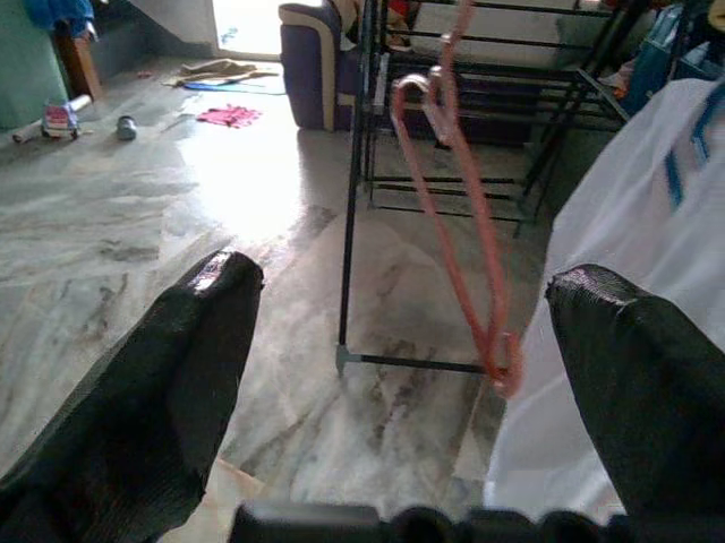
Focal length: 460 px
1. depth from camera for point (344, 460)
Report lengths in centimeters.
It's 79 centimetres away.
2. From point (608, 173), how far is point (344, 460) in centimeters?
About 62 centimetres, straight-line.
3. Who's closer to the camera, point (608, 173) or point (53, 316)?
Point (608, 173) is in front.
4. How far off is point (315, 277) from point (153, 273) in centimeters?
Estimated: 39 centimetres.
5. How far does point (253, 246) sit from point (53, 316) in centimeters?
47 centimetres or so.
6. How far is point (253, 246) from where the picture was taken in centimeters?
Roughly 122 centimetres from the viewpoint.
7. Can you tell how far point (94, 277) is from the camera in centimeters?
About 110 centimetres from the camera.
